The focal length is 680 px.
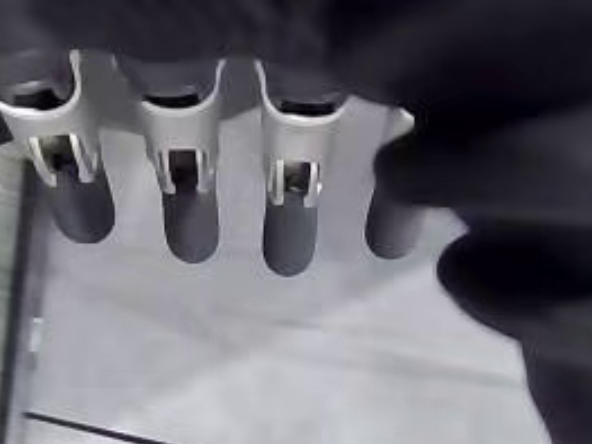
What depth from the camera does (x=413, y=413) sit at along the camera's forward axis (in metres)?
0.35

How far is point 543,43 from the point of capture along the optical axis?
0.06 metres

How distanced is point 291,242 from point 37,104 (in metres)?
0.07

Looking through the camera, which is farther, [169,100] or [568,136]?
[169,100]

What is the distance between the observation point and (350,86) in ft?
0.24

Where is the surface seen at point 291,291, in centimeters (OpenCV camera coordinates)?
(-0.3, 4.5, 42.8)

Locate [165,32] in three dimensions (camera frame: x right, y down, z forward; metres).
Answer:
(-0.017, -0.024, 0.091)

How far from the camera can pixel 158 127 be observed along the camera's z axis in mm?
138

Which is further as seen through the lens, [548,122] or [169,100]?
[169,100]

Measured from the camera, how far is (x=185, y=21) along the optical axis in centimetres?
8.8

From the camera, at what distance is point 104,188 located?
0.475 feet

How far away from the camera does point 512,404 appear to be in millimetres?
307

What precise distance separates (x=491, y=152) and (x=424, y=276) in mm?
303

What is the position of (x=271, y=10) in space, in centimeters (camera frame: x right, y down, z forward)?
(-0.3, -2.3, 8.1)

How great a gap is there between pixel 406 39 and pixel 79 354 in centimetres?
62.2

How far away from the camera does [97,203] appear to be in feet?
0.47

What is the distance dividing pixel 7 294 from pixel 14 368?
74 mm

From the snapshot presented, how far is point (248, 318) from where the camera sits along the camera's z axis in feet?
1.49

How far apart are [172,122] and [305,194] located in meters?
0.03
